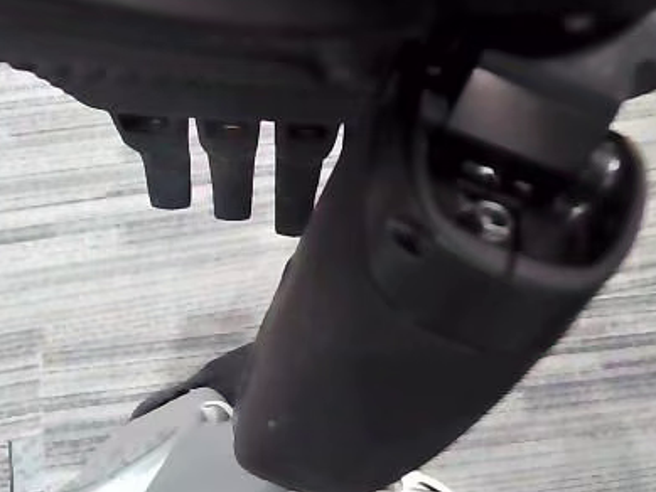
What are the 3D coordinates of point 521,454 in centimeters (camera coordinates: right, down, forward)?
(23.6, 25.6, 64.2)

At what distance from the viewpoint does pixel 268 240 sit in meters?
0.629

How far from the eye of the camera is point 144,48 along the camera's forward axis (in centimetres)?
5.9

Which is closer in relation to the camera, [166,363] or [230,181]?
[230,181]

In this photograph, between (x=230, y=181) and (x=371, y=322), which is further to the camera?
(x=230, y=181)

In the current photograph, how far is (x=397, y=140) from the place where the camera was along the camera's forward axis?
0.061m

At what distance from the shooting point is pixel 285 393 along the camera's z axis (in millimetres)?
90

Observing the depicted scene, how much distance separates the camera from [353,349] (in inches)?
2.94

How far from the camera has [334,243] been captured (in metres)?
0.073

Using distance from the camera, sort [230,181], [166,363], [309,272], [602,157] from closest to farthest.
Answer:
[602,157]
[309,272]
[230,181]
[166,363]

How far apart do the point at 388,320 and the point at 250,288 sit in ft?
1.834

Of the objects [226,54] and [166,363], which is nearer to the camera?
[226,54]

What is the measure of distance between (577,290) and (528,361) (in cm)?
1.2

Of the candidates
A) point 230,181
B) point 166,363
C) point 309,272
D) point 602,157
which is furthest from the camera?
point 166,363

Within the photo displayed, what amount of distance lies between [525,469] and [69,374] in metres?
0.559

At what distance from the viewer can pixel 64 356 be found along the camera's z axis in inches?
22.60

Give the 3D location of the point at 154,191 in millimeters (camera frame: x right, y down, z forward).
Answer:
(-57, -18, 161)

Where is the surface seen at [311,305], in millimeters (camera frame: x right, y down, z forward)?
(-3, 9, 79)

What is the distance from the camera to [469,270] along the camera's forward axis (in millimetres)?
56

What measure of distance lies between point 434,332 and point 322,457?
0.142 ft

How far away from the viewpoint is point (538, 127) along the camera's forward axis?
0.055 meters

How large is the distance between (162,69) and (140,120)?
5.7 cm
